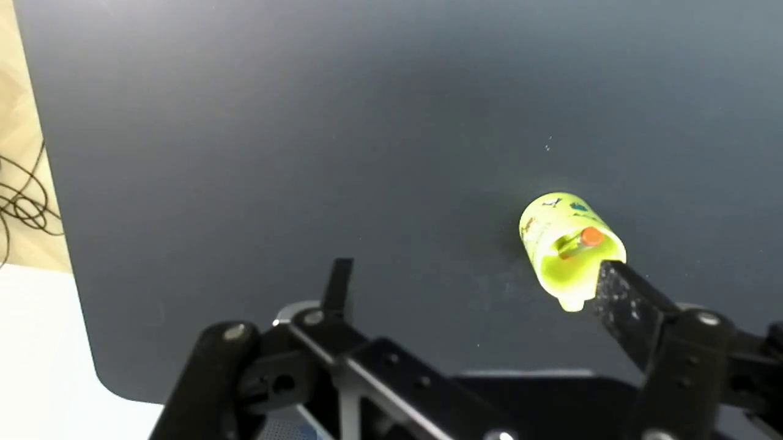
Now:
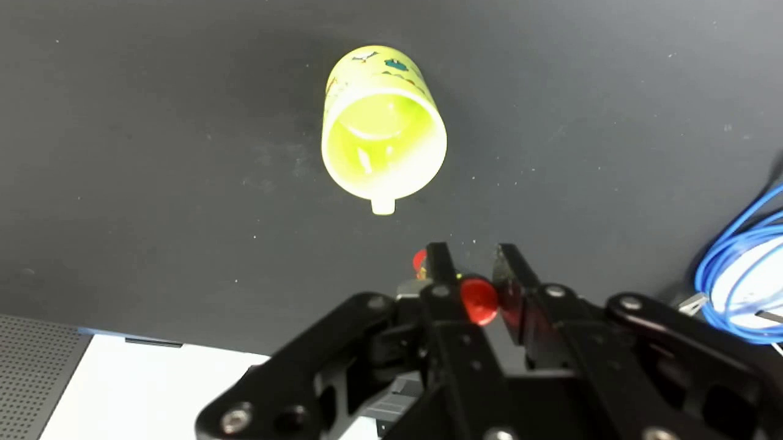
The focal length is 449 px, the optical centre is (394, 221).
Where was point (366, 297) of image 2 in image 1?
on the gripper
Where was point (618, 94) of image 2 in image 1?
[758, 185]
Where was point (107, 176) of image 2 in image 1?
[382, 308]
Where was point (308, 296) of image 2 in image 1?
hidden
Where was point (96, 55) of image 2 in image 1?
[381, 235]
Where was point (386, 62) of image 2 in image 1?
[571, 206]
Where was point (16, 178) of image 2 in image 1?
hidden
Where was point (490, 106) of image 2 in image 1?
[648, 215]
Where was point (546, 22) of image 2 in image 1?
[680, 152]
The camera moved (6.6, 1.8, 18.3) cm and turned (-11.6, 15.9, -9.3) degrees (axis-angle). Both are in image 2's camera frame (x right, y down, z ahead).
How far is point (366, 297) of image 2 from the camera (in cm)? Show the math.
Match in image 1: it moves with the camera, so can't triangulate
Depth ≈ 12.1 cm
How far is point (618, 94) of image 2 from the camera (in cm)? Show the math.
Match in image 1: (758, 185)
Lens distortion: small
Corrected for the turn = (758, 185) rotated by (11.6, -15.9, 9.3) degrees = (599, 147)
Disparity in y = 147 - 94 = 53 px
Pixels from centre = 147 - 221 = -74 px
Depth = (focal length × move down - pixels from centre × move ahead) / disparity = (449 × 1.8 - (-74) × 18.3) / 53 = (808.2 - (-1354.2)) / 53 = 2162.4 / 53 = 40.8 cm
